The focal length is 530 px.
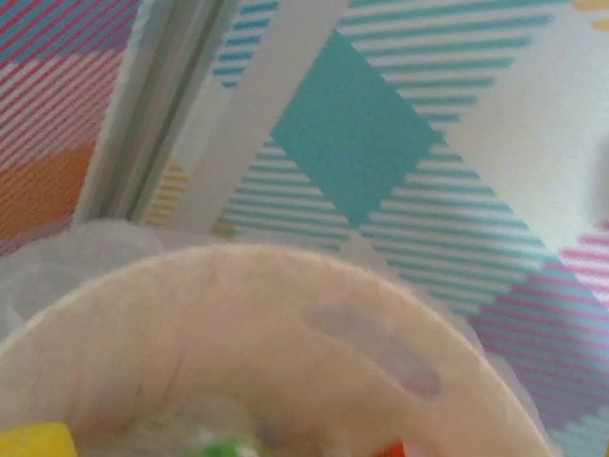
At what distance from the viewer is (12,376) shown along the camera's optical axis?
15.7 cm

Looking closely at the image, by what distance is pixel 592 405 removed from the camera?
28.8 cm

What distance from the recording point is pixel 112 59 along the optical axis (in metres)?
0.344

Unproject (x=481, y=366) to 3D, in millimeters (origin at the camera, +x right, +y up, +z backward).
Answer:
(87, -67, -251)

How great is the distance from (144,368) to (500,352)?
0.204 meters

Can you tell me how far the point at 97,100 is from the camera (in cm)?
36.5

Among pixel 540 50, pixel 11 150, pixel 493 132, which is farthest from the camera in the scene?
pixel 11 150

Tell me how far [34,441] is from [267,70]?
0.289 m

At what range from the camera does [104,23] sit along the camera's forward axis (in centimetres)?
31.6

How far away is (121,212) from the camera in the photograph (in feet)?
1.486

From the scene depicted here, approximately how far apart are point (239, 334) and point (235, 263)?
0.166 ft

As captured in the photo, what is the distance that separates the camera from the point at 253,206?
392 mm

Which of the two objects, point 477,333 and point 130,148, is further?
point 130,148

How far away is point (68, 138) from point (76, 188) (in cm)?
6.7

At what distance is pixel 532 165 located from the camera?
0.862 ft

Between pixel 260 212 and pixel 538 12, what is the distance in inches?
8.80

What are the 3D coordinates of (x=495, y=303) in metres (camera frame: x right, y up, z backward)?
(0.112, -0.044, -0.303)

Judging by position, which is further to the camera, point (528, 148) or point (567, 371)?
point (567, 371)

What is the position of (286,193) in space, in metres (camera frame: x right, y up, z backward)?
(-0.012, 0.024, -0.369)

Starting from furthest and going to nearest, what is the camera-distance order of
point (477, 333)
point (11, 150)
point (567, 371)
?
1. point (11, 150)
2. point (477, 333)
3. point (567, 371)

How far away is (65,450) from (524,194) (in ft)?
0.799

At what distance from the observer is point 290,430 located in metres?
0.314
